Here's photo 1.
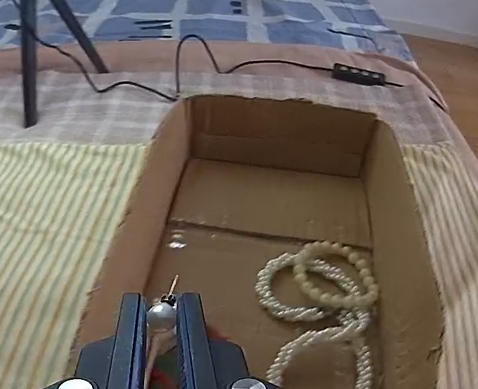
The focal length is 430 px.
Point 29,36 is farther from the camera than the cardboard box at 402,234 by 133 mm.
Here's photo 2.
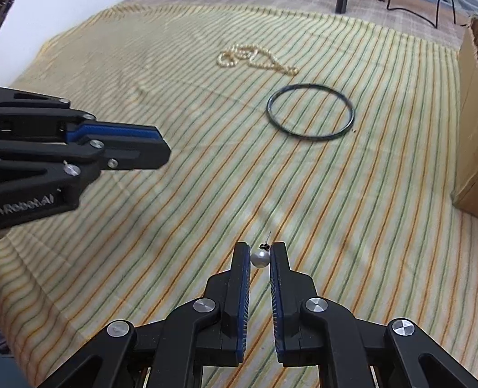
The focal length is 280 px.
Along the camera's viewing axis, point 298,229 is 159 mm out.
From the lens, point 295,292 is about 88 mm away.
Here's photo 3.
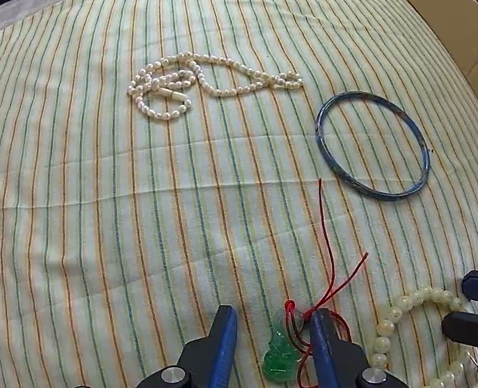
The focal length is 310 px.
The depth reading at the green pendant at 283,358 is 109 mm.
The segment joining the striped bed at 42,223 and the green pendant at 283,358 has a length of 123 mm.
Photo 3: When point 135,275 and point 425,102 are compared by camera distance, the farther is point 425,102.
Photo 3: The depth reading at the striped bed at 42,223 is 125 mm.
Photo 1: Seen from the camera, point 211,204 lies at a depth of 331 mm.
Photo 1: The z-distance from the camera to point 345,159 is 356 mm.
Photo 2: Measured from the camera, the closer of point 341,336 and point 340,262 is point 341,336.
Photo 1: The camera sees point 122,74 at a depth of 505 mm.
